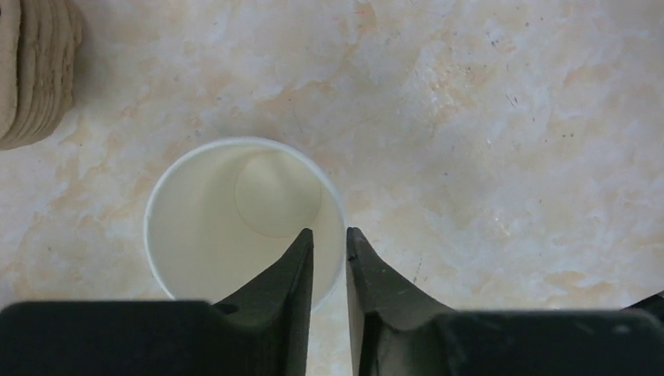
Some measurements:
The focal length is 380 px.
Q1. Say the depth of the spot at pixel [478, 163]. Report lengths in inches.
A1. 10.6

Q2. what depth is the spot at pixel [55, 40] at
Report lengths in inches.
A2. 7.9

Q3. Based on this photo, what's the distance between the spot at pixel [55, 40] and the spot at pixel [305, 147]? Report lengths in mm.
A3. 154

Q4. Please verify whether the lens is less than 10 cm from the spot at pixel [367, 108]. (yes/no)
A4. No.

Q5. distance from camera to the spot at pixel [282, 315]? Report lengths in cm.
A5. 6.9

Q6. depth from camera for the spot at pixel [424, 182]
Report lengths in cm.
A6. 27.0

